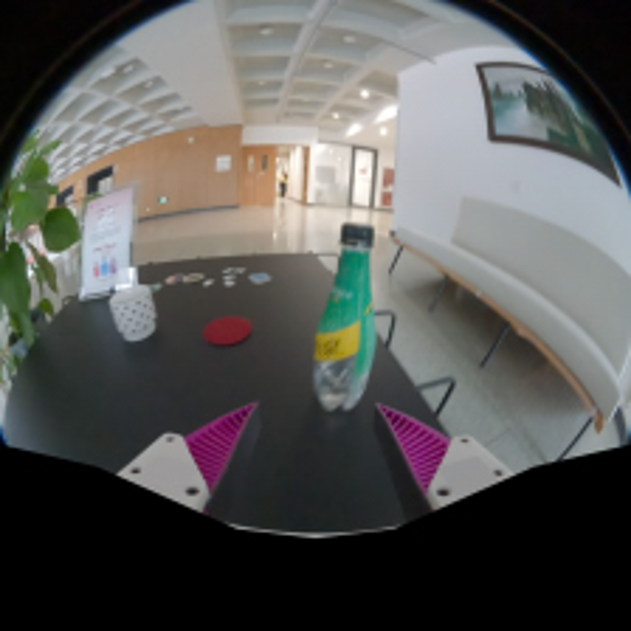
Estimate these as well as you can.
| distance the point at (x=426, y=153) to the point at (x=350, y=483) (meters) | 3.30 |
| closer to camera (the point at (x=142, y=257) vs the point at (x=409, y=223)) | point at (x=142, y=257) |
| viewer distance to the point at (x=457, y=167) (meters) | 1.88 |
